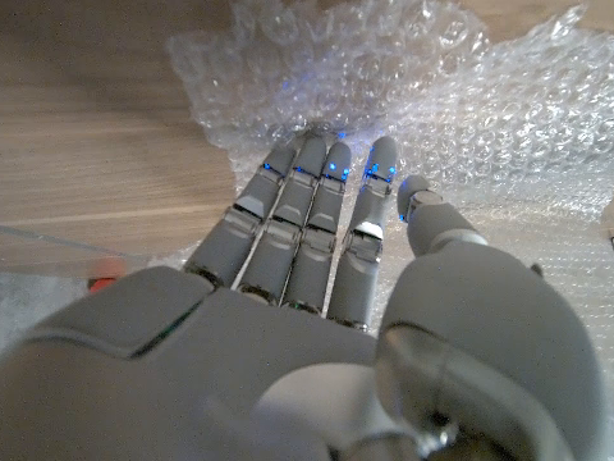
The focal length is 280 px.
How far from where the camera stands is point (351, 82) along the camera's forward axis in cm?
11.7

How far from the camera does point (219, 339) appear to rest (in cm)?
6.2

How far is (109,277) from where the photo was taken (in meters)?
0.429

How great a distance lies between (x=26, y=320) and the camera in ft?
1.646

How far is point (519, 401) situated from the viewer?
1.64 inches

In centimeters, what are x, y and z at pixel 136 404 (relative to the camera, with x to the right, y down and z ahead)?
(-2.8, 2.7, 5.0)

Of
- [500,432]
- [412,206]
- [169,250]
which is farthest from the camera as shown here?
[169,250]

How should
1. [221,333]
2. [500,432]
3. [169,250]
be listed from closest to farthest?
[500,432]
[221,333]
[169,250]

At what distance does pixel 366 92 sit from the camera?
0.122 metres

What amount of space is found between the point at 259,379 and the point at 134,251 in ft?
1.022

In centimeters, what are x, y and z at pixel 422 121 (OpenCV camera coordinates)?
(5.7, -4.9, 13.4)

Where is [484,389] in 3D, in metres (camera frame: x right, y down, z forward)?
(0.029, 0.024, 0.043)

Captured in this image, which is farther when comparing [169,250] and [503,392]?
[169,250]

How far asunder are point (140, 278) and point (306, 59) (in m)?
0.089

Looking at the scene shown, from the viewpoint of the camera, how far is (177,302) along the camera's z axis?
0.220ft

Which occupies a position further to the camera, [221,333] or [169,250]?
[169,250]

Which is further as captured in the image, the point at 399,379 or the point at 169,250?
the point at 169,250

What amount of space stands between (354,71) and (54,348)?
0.116 metres

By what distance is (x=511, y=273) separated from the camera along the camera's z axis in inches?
2.19

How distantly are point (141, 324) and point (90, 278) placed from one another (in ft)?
1.508

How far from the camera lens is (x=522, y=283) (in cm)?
5.4

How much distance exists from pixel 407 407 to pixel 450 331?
15 mm
